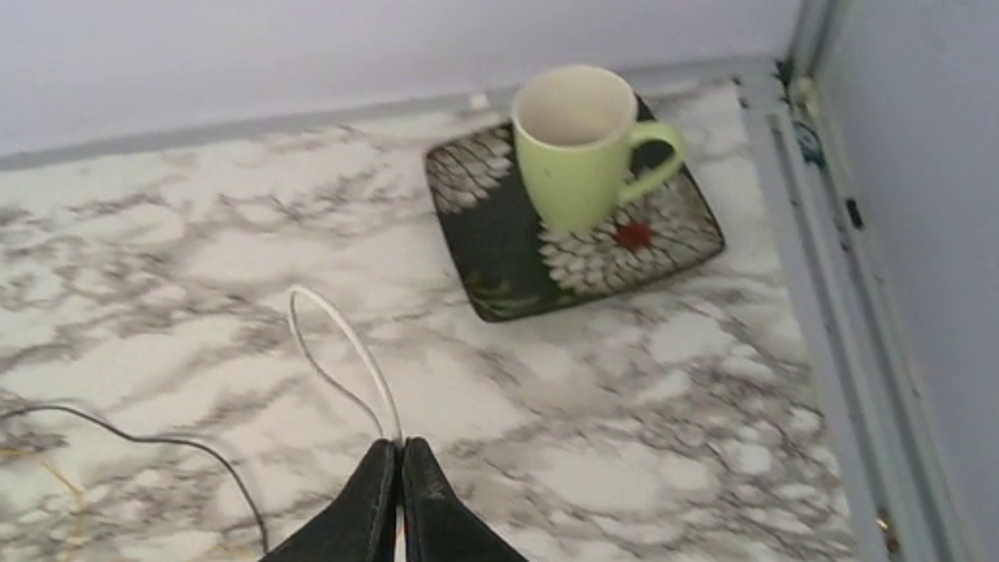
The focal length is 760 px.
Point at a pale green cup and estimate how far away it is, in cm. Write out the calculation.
Location: (578, 130)
Edge pixels: (547, 72), (627, 202)
Apparent size = sqrt((627 - 547)**2 + (202 - 72)**2) = 153 px
True size ~ 11.2 cm
Distance from the camera = focal length * true size / apparent size = 760 * 11.2 / 153 = 55.6 cm
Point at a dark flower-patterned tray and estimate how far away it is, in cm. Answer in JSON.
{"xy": [522, 269], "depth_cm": 58.6}
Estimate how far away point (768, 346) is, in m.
0.527
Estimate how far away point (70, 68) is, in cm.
72.1
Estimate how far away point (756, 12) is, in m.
0.649
